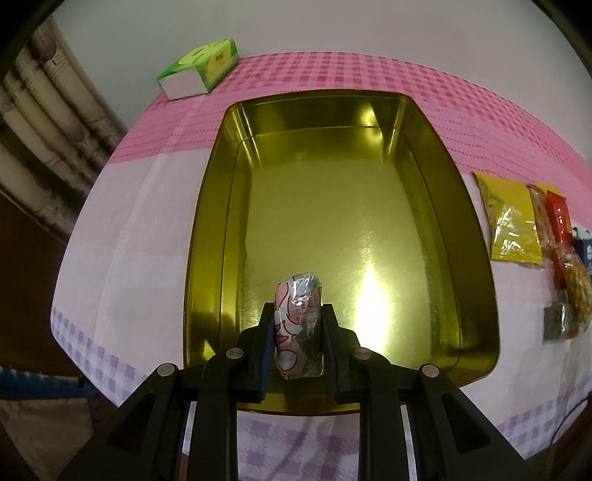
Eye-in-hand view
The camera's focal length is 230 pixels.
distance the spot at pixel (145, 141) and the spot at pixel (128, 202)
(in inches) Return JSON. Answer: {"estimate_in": 4.8}
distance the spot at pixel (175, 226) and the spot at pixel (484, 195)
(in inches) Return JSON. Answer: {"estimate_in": 11.9}
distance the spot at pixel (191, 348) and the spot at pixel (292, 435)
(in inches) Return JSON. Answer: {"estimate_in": 3.6}
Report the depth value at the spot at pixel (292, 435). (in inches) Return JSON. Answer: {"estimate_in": 4.7}
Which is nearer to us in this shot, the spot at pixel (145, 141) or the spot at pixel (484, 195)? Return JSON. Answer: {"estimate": "spot at pixel (484, 195)"}
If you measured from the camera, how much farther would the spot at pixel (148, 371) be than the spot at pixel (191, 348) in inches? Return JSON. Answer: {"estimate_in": 1.5}
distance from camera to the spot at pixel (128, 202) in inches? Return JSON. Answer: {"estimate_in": 8.5}
